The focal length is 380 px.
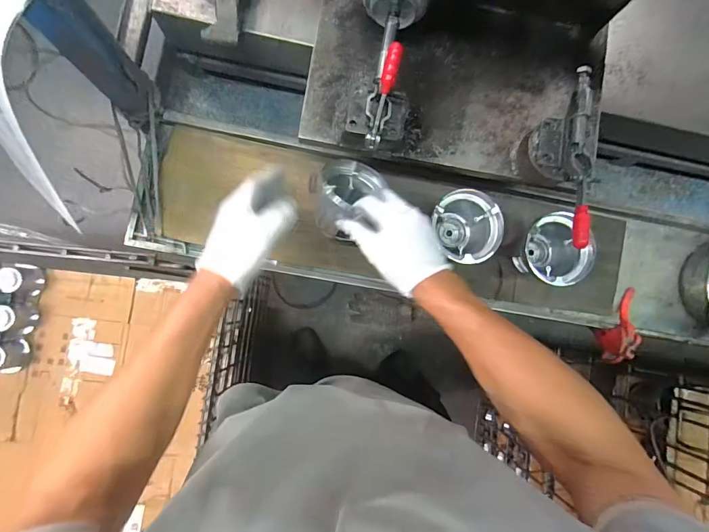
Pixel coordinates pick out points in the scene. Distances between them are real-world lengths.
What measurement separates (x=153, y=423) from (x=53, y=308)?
3.035 ft

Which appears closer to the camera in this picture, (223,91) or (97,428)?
(97,428)

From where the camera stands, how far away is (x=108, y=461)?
307 millimetres

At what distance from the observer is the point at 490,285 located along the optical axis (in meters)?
0.57

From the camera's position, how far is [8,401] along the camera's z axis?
3.314ft

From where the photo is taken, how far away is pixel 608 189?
26.18 inches

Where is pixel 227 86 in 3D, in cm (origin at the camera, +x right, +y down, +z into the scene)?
(-20.0, -28.3, 60.4)

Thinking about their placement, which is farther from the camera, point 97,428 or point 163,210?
point 163,210

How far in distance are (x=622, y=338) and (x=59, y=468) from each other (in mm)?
658

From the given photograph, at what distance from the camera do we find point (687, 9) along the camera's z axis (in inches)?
20.57

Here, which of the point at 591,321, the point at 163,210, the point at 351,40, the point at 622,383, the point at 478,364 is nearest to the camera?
the point at 478,364

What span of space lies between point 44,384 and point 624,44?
1.42 meters

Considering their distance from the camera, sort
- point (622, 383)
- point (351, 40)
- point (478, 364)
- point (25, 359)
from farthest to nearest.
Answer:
point (25, 359)
point (622, 383)
point (351, 40)
point (478, 364)

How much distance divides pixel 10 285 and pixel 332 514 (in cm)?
112.3

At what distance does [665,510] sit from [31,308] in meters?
1.31

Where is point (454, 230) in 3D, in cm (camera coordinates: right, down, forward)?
(14.6, -5.2, 55.5)

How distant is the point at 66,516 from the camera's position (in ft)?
0.93

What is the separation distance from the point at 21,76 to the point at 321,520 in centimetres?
153.1

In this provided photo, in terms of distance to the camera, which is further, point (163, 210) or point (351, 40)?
point (163, 210)

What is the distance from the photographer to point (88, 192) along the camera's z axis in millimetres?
1251

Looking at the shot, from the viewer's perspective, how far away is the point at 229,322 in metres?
0.82

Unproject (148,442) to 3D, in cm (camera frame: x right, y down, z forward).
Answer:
(-18.1, 15.6, 33.7)

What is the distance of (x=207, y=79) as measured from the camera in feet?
1.96
